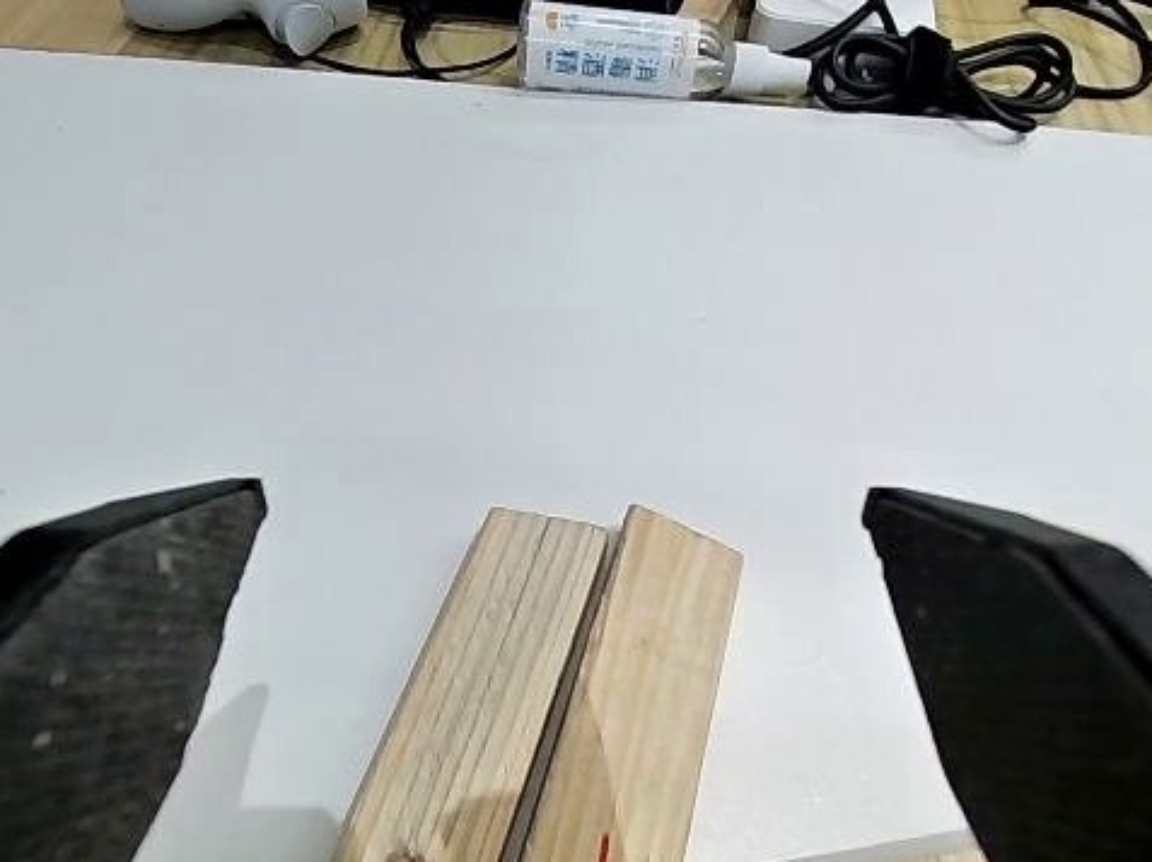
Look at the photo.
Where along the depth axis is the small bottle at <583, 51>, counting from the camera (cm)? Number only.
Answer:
34.3
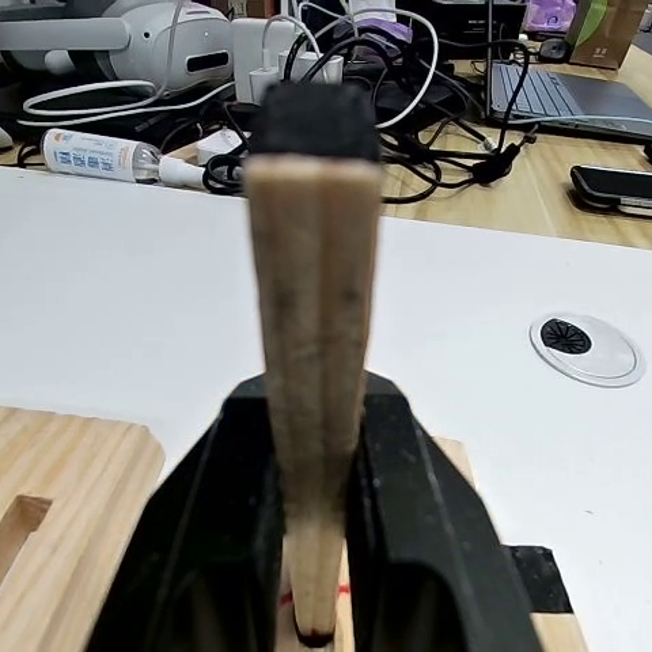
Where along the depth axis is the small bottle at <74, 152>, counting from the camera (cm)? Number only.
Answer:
35.3
